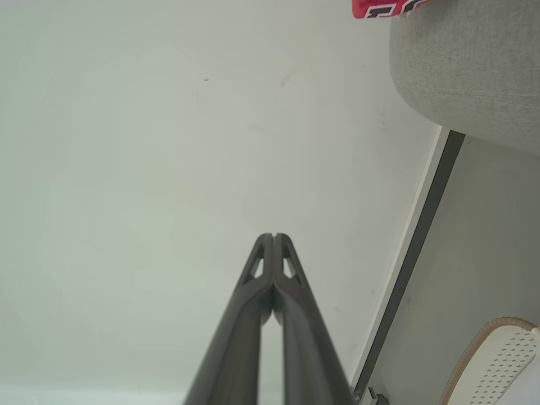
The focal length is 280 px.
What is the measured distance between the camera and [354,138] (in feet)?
2.041

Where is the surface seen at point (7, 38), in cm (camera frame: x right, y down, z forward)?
(-51.2, -32.1, 53.9)

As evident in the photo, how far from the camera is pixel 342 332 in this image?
2.747 ft

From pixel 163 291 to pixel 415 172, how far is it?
2.402 ft

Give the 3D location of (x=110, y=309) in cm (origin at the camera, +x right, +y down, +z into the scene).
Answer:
(-46.8, 31.3, 78.2)

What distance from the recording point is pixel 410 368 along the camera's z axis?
0.757 m

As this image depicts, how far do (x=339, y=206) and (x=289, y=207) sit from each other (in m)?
0.125

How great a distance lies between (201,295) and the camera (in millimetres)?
771

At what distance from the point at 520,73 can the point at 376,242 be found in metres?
0.592

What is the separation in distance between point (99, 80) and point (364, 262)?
0.750 metres

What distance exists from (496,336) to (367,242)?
38.4 centimetres

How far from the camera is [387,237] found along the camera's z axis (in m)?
0.717

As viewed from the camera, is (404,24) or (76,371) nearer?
(404,24)

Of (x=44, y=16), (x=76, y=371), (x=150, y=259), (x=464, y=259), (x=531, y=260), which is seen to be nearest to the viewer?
(x=531, y=260)

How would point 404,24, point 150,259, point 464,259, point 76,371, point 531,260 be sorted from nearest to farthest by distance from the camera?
point 404,24, point 531,260, point 464,259, point 150,259, point 76,371

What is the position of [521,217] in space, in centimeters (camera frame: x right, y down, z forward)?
(46.5, 2.6, 48.3)

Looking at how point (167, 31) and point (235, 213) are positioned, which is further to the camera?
point (235, 213)

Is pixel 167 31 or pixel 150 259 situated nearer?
pixel 167 31

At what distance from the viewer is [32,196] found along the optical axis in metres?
0.655

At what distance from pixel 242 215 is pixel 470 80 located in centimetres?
53.3

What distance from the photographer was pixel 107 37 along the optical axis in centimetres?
54.4

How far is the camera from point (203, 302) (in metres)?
0.780

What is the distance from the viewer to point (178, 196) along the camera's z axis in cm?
66.3
